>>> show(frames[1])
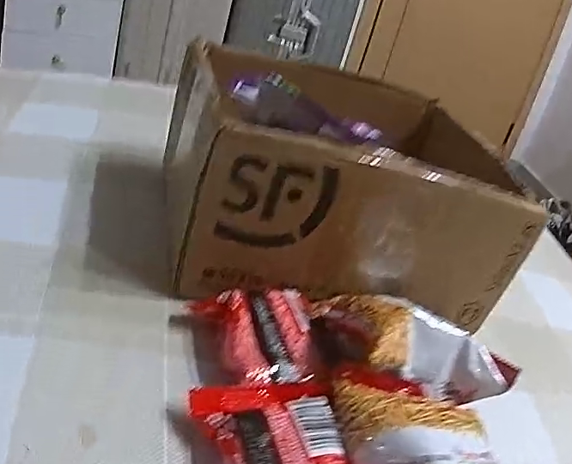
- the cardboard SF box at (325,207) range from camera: 26.2cm
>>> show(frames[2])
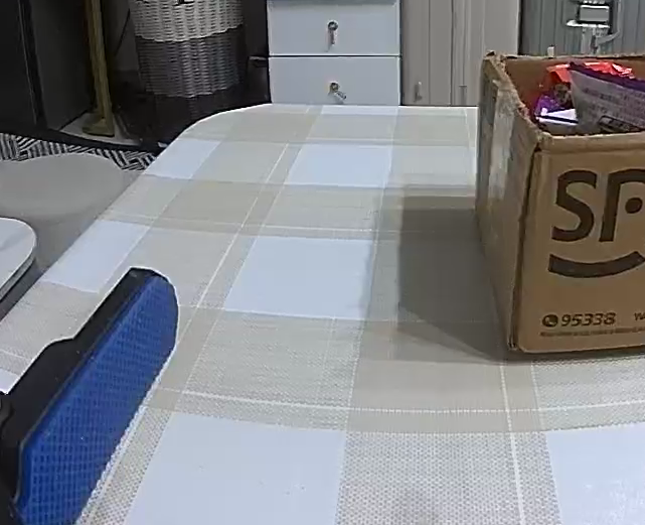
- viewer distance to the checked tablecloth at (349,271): 35.2cm
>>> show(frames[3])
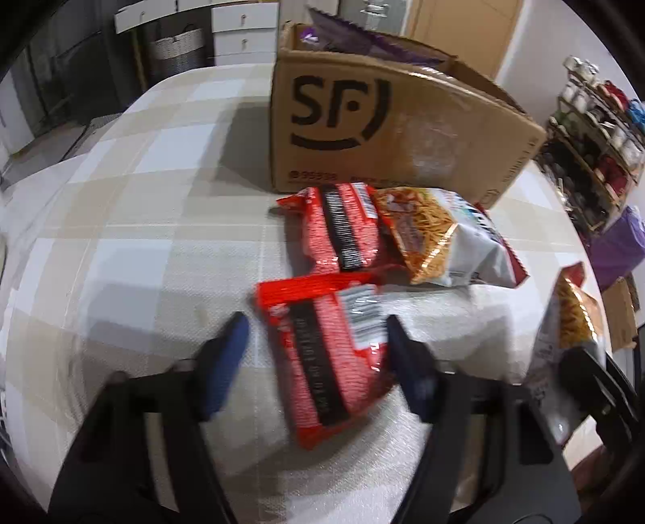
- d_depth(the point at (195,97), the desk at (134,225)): 11.2cm
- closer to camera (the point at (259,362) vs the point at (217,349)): the point at (217,349)
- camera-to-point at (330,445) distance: 10.2cm
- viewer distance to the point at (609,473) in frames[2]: 21.0cm
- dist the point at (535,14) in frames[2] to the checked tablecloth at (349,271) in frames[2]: 141.9cm
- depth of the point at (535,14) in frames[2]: 149.0cm
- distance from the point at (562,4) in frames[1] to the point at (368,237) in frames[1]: 262.3cm
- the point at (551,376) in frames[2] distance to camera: 26.6cm
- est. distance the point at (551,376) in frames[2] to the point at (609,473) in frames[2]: 6.4cm
